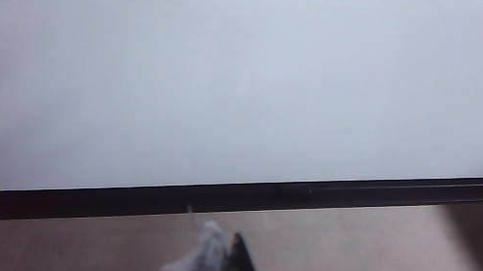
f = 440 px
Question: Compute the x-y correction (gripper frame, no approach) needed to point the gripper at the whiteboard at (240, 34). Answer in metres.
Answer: 0.018 metres to the left; 0.083 metres down.

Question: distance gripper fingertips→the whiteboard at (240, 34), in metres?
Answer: About 0.315 metres.

